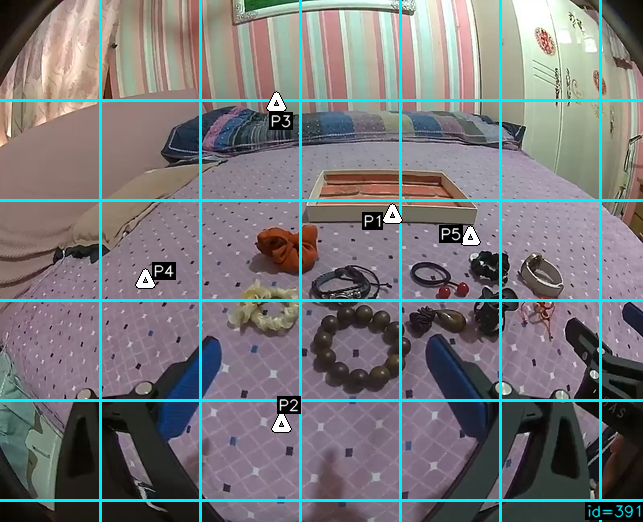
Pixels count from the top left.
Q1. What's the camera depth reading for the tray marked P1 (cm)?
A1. 43.5

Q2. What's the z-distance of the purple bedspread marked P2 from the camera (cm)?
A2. 19.1

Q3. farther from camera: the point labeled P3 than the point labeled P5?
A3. Yes.

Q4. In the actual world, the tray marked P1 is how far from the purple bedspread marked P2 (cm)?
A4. 37.9

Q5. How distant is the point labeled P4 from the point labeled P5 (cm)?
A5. 58.8

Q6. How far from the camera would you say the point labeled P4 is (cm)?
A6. 36.0

